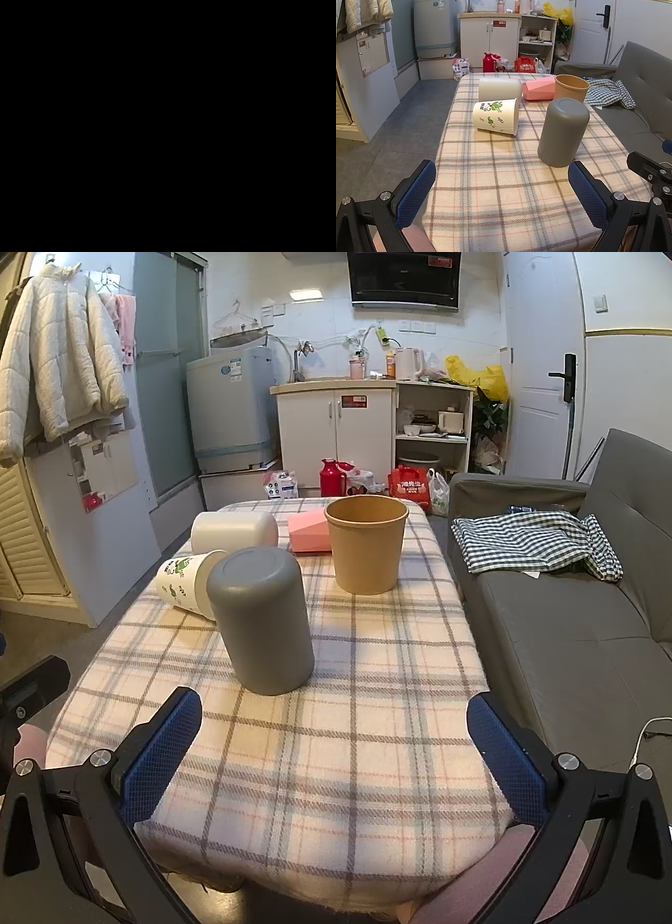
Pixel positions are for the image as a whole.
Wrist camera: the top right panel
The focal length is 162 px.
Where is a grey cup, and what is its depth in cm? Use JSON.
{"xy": [564, 132], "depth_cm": 21.8}
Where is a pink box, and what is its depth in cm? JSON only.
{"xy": [537, 91], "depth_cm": 41.8}
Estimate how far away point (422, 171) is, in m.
0.088
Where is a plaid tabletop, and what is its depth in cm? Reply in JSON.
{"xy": [507, 198], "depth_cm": 20.8}
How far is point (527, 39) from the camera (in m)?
1.943
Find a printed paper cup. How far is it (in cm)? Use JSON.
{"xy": [495, 116], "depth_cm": 29.2}
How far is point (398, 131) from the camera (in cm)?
107.1
